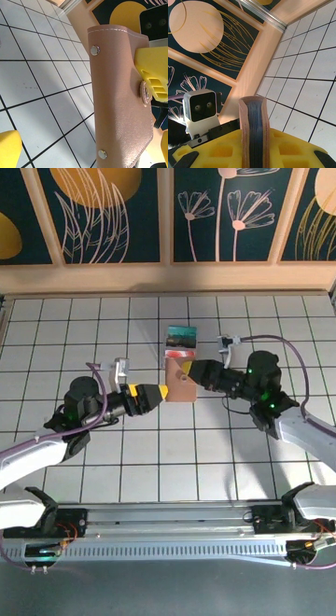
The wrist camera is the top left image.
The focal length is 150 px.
> distance the point at column 43, row 113 and the card holder seen at column 119, row 97
Answer in a sentence.
From the point at column 43, row 113 to the card holder seen at column 119, row 97 it is 258 mm.
> distance the point at column 26, row 11 and the point at column 17, row 71
Answer in a sentence.
From the point at column 26, row 11 to the point at column 17, row 71 it is 250 mm.
> distance the point at column 63, row 115 and the point at column 166, row 36
Answer in a sentence.
From the point at column 63, row 115 to the point at column 166, row 36 it is 285 mm.
